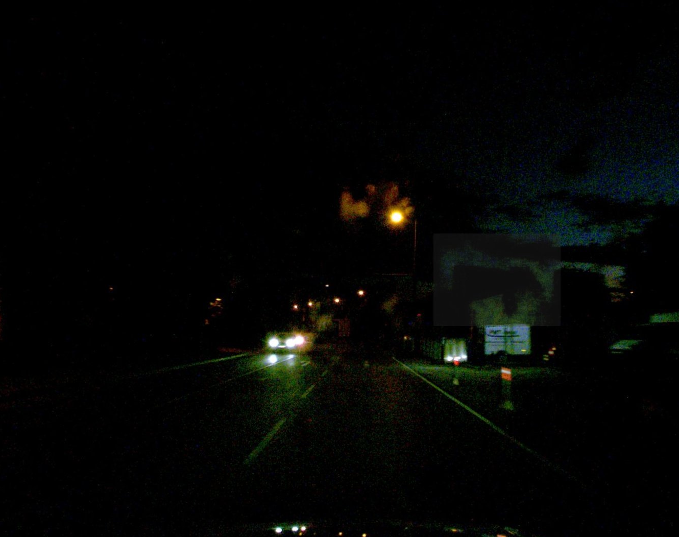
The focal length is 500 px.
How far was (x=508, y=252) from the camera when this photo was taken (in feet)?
74.9

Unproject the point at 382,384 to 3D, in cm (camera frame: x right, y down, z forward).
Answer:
(131, 346, 1465)

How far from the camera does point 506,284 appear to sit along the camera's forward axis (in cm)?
2263

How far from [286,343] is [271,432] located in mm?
33356

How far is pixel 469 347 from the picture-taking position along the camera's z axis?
2456 cm

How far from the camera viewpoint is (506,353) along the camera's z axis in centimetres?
2393

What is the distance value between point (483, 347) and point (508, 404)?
41.9 feet

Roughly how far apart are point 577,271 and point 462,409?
3545 cm

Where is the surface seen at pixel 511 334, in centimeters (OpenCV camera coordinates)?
(864, 332, 2453)

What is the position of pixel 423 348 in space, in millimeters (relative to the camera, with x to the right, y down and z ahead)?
(5684, 5372, 33014)

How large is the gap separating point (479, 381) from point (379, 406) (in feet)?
23.3

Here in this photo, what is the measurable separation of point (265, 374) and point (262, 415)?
9.78 meters

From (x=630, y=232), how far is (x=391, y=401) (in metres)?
21.9

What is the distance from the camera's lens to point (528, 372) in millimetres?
19958

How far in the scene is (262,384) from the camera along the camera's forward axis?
14955mm

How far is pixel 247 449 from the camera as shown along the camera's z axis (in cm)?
631

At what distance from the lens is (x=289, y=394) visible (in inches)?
489

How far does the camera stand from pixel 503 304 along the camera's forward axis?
22559 mm
